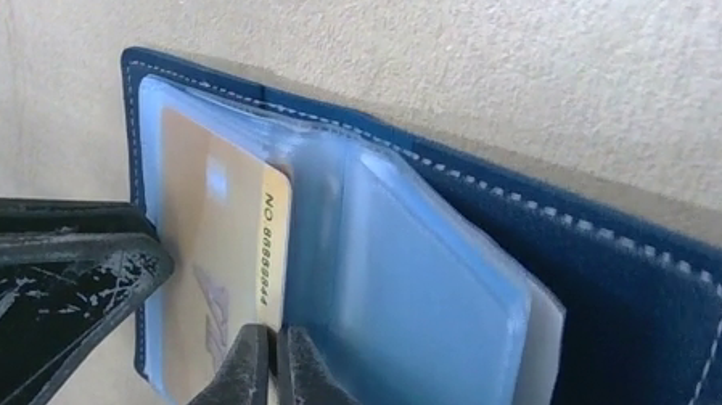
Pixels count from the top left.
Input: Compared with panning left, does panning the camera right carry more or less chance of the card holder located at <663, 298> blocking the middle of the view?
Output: more
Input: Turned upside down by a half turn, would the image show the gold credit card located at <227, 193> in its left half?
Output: no
